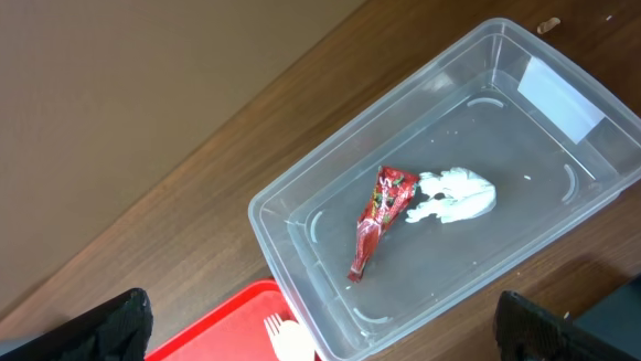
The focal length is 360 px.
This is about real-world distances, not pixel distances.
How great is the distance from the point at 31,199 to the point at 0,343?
28.9 centimetres

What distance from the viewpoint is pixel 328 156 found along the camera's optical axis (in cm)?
37.6

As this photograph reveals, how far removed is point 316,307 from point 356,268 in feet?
0.204

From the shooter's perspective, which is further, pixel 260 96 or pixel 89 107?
pixel 260 96

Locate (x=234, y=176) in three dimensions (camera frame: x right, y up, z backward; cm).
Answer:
(-12.4, 0.6, -51.7)

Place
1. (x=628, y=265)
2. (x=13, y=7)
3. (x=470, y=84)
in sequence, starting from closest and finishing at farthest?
(x=13, y=7)
(x=628, y=265)
(x=470, y=84)

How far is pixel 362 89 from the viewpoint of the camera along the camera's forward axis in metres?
0.479

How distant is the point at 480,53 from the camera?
0.355 meters

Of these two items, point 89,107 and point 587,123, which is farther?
point 89,107

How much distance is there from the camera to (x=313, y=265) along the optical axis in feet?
1.411

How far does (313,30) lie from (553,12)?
0.297 metres

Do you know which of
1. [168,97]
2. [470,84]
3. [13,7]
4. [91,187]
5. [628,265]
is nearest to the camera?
[13,7]

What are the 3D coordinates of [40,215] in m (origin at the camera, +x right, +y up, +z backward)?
(-0.387, -0.049, -0.492)

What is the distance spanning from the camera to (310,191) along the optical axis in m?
0.426

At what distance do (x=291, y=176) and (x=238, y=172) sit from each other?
0.172 m

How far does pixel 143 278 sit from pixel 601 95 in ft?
1.908

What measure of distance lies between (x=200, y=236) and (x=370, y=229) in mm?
252

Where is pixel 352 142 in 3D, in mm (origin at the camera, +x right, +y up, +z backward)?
(34, 40, -383)

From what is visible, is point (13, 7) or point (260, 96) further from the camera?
point (260, 96)

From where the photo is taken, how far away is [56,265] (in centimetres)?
58.9

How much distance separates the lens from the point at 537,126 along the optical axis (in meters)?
0.384

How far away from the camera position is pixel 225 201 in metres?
0.510

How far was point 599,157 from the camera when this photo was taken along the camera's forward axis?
1.088ft
